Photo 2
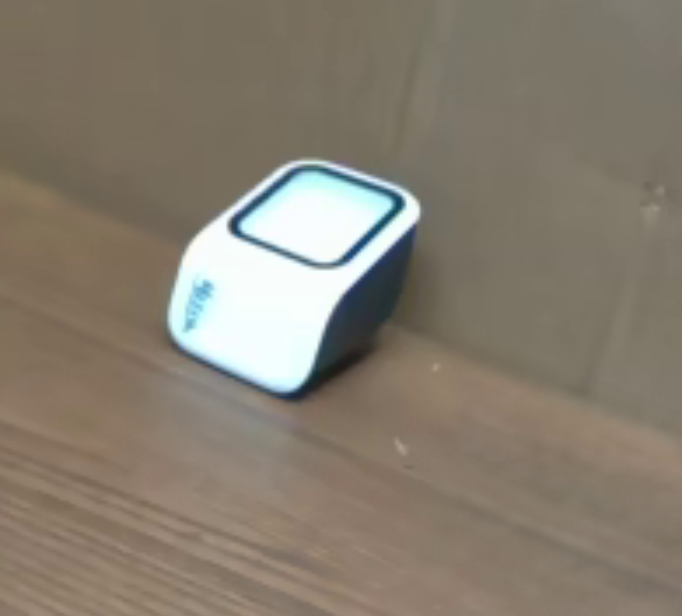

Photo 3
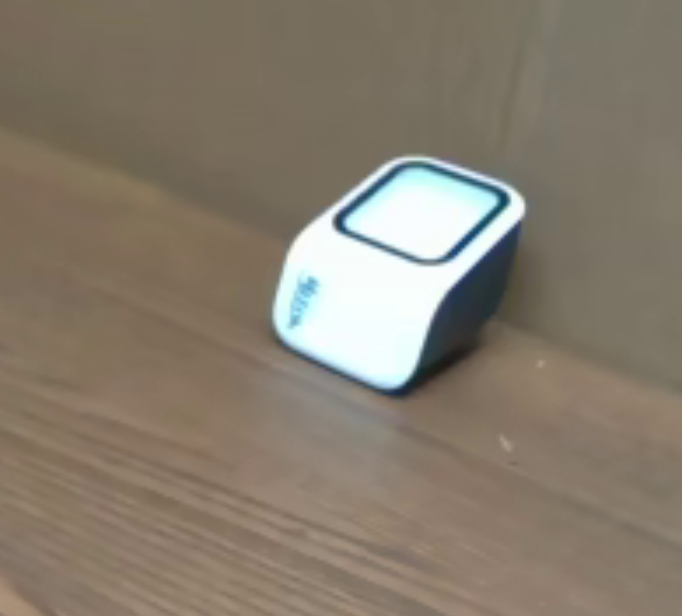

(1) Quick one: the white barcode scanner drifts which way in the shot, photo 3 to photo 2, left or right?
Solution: Left
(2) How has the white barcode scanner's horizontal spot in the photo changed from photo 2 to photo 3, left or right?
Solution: Right
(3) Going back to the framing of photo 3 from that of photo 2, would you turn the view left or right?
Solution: Left
